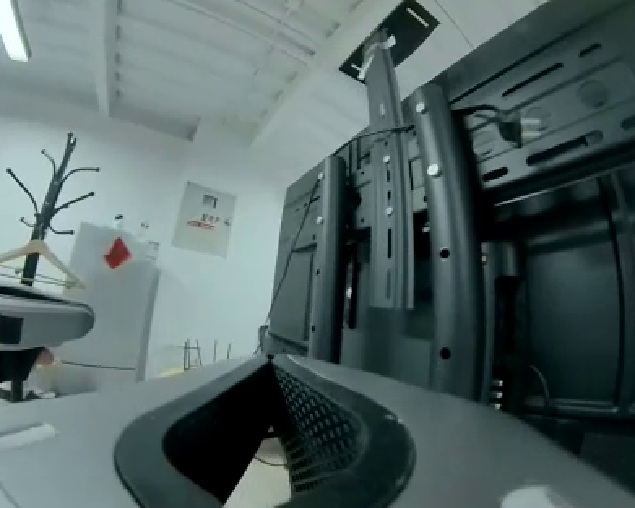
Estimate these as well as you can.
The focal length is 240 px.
Question: How much distance separates the camera from point (x=163, y=331) (feet)?
Answer: 5.1 ft

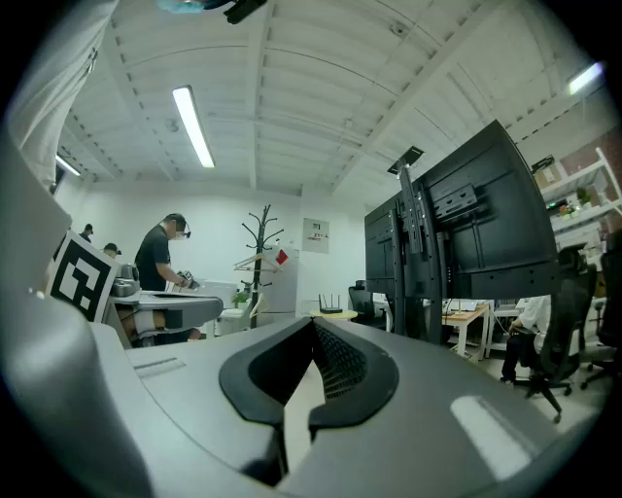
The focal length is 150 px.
Question: How much distance separates the camera from point (x=248, y=257) (feet)?
Answer: 7.4 ft

